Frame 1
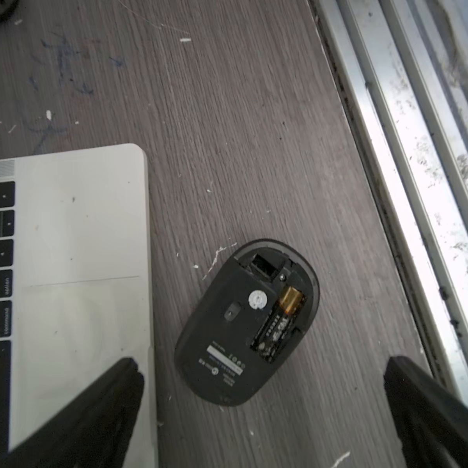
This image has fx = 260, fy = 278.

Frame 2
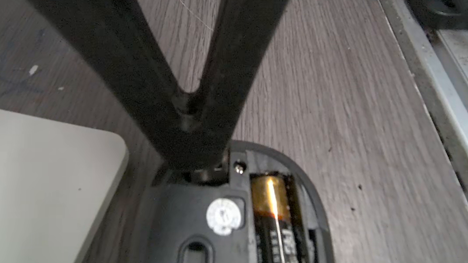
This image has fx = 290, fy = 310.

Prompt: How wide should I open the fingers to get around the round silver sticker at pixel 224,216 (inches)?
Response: 0.4 inches.

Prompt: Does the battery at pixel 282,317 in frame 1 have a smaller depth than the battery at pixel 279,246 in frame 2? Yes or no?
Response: No.

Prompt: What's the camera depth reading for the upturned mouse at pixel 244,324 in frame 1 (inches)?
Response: 5.7 inches.

